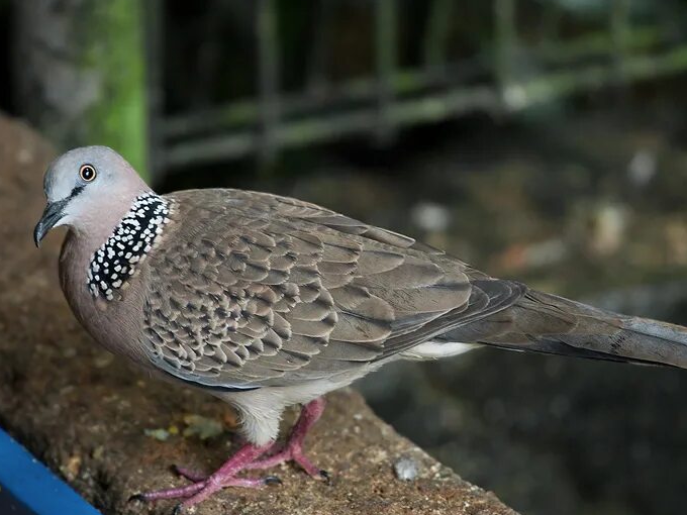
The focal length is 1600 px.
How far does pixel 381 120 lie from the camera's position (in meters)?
5.95

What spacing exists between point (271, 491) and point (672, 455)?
8.56 ft

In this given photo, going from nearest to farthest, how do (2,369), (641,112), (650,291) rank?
(2,369) < (650,291) < (641,112)

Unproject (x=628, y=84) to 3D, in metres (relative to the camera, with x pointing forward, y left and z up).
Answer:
(6.81, -1.21, 0.74)

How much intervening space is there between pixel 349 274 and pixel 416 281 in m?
0.15

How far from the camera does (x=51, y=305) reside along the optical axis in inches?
165

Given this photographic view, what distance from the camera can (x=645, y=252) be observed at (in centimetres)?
593

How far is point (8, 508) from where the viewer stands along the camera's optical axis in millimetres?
3312

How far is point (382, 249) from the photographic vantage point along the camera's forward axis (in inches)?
137

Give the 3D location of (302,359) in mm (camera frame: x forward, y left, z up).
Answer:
(3338, 85, -214)

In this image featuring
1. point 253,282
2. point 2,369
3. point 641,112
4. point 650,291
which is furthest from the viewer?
point 641,112

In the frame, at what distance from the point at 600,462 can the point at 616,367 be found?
360 mm

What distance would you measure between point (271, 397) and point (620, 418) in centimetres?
247

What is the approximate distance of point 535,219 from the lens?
6035 mm

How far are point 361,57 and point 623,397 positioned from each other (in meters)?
1.85

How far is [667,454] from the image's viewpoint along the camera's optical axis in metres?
5.71

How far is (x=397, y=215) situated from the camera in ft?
19.6

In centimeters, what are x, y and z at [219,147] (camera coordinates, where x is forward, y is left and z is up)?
(575, 45, 39)

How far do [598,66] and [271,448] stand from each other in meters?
3.12

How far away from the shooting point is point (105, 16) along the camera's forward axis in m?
5.08

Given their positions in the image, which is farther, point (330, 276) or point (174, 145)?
point (174, 145)

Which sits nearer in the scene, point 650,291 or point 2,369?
point 2,369

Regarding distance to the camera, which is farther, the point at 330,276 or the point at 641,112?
the point at 641,112
